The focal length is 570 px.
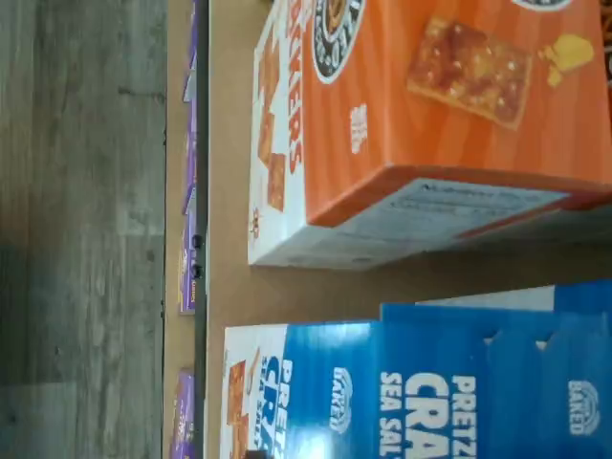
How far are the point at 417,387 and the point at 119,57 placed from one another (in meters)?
1.075

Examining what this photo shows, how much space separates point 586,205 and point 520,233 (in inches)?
2.59

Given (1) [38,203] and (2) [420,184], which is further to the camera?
(1) [38,203]

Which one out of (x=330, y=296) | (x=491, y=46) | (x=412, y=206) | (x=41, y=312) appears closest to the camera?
(x=491, y=46)

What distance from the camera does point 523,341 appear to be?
0.138 metres

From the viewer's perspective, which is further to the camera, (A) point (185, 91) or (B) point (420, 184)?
(A) point (185, 91)

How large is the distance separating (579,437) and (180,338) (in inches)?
34.06

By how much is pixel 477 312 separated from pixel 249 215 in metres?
0.223

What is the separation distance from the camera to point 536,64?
161mm

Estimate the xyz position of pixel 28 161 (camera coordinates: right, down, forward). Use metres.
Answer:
(-0.487, -0.134, 0.990)

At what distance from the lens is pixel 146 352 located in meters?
0.992

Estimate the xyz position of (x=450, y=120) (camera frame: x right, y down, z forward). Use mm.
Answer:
(36, -31, 151)

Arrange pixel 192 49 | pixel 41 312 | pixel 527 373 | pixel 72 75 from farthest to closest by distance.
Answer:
pixel 72 75 > pixel 41 312 > pixel 192 49 > pixel 527 373

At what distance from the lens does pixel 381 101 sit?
15.4 cm

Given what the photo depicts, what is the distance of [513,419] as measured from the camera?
13.3 cm

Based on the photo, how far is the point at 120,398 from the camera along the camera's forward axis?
3.175 ft

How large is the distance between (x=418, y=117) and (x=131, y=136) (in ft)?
3.207

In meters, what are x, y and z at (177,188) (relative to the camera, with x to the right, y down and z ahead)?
(-0.234, -0.087, 0.987)

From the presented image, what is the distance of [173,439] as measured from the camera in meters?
0.848

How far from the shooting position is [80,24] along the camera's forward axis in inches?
41.62

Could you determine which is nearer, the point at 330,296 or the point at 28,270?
the point at 330,296

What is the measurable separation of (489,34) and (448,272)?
0.772ft

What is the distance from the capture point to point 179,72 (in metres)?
1.026
